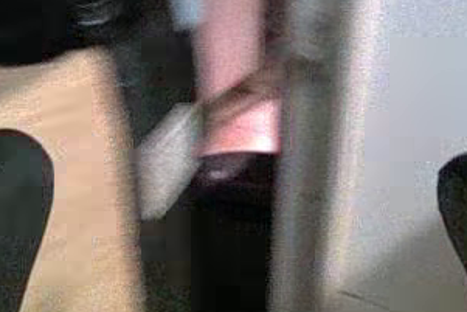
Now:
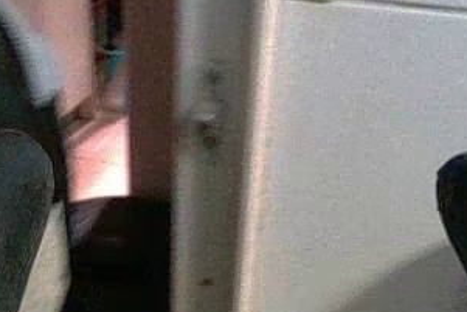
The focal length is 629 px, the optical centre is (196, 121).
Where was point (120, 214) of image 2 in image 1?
[257, 167]
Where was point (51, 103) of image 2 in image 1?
[186, 32]
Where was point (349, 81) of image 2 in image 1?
[430, 34]
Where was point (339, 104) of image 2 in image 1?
[420, 54]
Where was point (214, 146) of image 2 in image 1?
[321, 83]
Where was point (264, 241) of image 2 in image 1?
[355, 167]
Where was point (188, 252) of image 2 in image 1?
[293, 170]
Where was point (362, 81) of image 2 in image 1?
[440, 35]
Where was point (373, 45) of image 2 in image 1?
[450, 5]
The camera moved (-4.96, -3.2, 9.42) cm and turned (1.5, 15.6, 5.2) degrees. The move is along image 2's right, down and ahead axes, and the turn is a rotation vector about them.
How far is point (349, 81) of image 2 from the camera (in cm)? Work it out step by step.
Match in image 1: (430, 34)
Lens distortion: small
Without the rotation = (430, 34) rotated by (-1.5, -15.6, -5.2) degrees = (241, 43)
Parallax in x = 241 − 349 = -108 px
Pixels from centre = 241 − 196 = 45 px
Depth = (focal length × move right − pixels from centre × move ahead) / parallax = (629 × (-4.96) − 45 × 9.42) / (-108) = (-3119.84 − 423.9) / (-108) = -3543.74 / (-108) = 32.8 cm
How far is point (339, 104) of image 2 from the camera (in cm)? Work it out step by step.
Match in image 1: (420, 54)
Lens distortion: small
Without the rotation = (420, 54) rotated by (-1.5, -15.6, -5.2) degrees = (234, 63)
Parallax in x = 234 − 339 = -105 px
Pixels from centre = 234 − 196 = 38 px
Depth = (focal length × move right − pixels from centre × move ahead) / parallax = (629 × (-4.96) − 38 × 9.42) / (-105) = (-3119.84 − 357.96) / (-105) = -3477.8 / (-105) = 33.1 cm
